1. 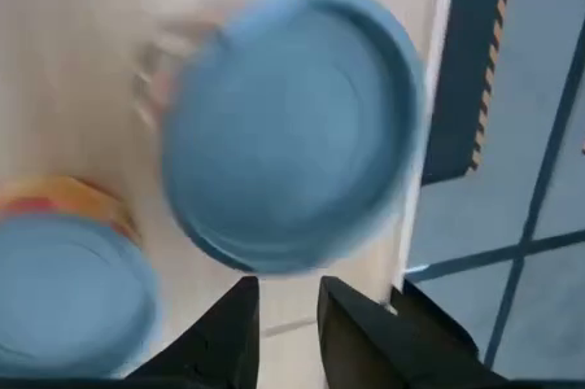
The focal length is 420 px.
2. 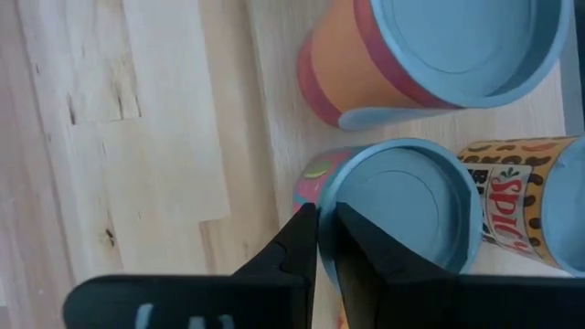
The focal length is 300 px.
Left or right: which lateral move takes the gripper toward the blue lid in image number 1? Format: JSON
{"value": "left"}

